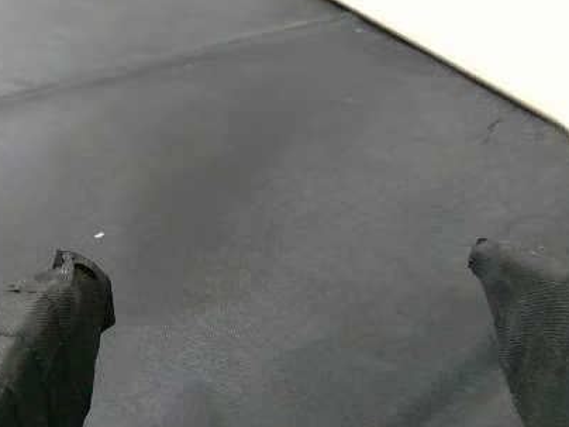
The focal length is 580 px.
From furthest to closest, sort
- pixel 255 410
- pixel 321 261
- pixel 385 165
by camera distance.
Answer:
pixel 385 165
pixel 321 261
pixel 255 410

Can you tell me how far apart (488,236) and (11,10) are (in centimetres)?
29.5

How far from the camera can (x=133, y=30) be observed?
1.044 feet

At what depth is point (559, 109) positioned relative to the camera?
25.7 cm

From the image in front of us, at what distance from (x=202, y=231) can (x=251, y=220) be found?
1.8 cm

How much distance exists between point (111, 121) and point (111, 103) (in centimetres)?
1.6

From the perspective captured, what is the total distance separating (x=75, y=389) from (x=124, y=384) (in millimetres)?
62

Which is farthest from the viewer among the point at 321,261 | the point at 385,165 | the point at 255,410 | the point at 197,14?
the point at 197,14

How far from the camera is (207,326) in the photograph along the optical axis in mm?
161

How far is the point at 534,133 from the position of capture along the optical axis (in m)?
0.262

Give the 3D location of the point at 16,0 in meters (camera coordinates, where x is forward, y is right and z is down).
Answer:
(0.343, -0.166, -0.131)

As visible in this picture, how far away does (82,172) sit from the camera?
0.212 m

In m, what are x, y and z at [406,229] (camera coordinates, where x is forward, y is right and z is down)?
(0.203, 0.043, 0.006)

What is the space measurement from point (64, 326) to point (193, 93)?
0.645ft

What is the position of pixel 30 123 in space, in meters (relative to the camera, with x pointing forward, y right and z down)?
(0.235, -0.107, -0.038)

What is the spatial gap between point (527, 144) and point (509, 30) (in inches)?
2.19

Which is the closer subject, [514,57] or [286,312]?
[286,312]

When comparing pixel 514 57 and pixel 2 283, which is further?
pixel 514 57

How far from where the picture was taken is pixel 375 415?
0.479 ft

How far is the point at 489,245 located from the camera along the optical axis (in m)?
0.120

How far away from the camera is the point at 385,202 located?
0.702 ft

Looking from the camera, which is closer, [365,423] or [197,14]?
[365,423]

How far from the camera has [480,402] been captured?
15.2cm
